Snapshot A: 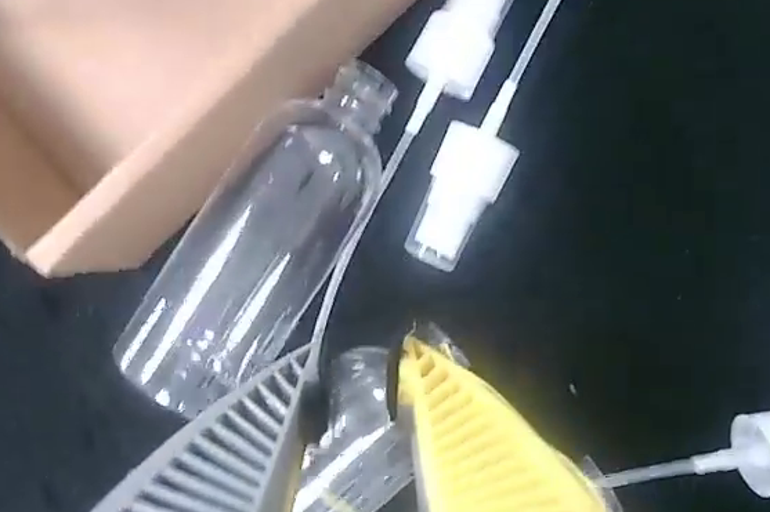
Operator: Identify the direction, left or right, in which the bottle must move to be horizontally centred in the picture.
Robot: right
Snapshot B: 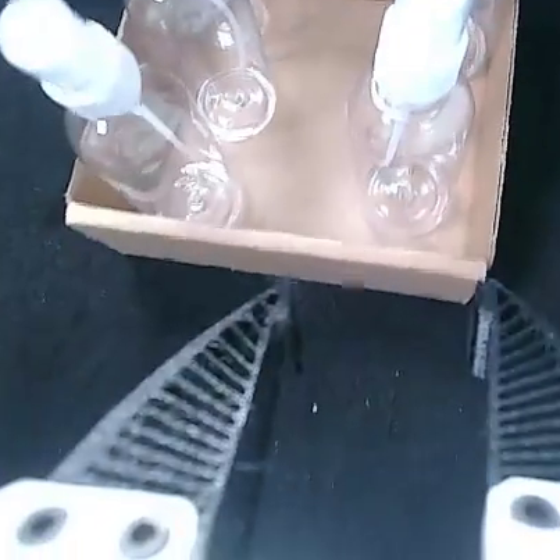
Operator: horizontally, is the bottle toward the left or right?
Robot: left
